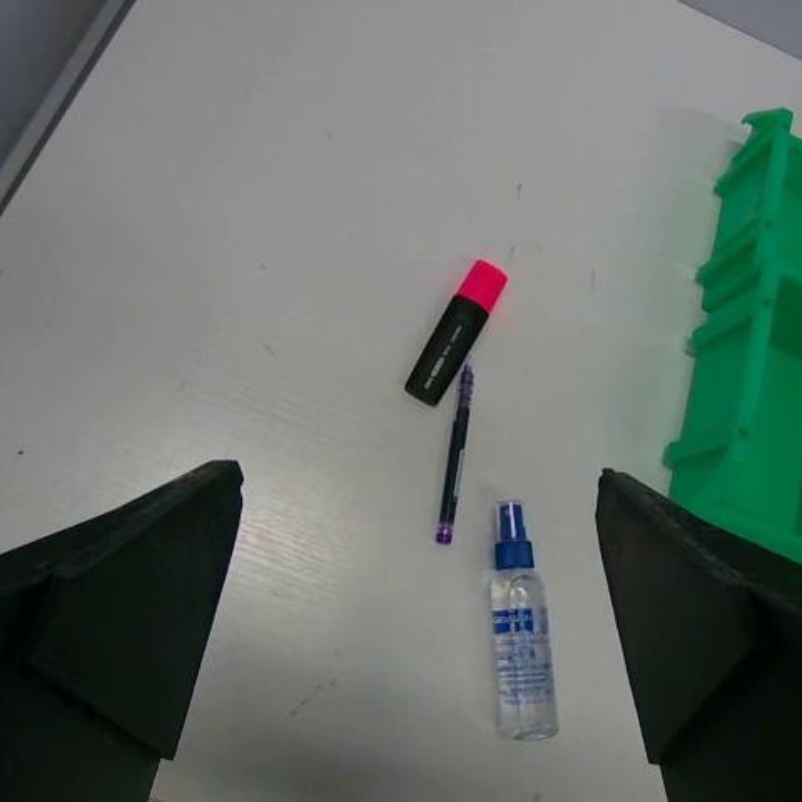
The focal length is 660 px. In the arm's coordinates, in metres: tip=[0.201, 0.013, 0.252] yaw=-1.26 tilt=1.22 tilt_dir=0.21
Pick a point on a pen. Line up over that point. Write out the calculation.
Pen: pixel (458, 441)
Going straight down, the gripper lands at: (321, 569)
Gap right in the picture ≈ 0.079 m
Gap up in the picture ≈ 0.079 m
Picture right, in the arm's axes = (cos(yaw), sin(yaw)) = (cos(-1.26), sin(-1.26)) = (0.306, -0.952)
Picture up, in the arm's axes = (-sin(yaw), cos(yaw)) = (0.952, 0.306)
Move = gap right × picture right + gap up × picture up = 0.079 × (0.306, -0.952) + 0.079 × (0.952, 0.306) = (0.099, -0.051) m
New position = tip + move = (0.201, 0.013) + (0.099, -0.051) = (0.300, -0.038) m
Length of the move = √(0.099² + (-0.051)²) = 0.111 m
Lined up to begin with (within 0.02 m)? 0.111 ≥ 0.02, so no
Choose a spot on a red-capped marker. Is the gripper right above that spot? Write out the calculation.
Red-capped marker: pixel (468, 309)
Going straight down, the gripper lands at: (321, 569)
Gap right in the picture ≈ 0.082 m
Gap up in the picture ≈ 0.163 m
Picture right, in the arm's axes = (cos(yaw), sin(yaw)) = (cos(-1.26), sin(-1.26)) = (0.306, -0.952)
Picture up, in the arm's axes = (-sin(yaw), cos(yaw)) = (0.952, 0.306)
Move = gap right × picture right + gap up × picture up = 0.082 × (0.306, -0.952) + 0.163 × (0.952, 0.306) = (0.180, -0.028) m
New position = tip + move = (0.201, 0.013) + (0.180, -0.028) = (0.381, -0.015) m
Length of the move = √(0.180² + (-0.028)²) = 0.182 m
Lined up (within 0.02 m)? 0.182 ≥ 0.02, so no
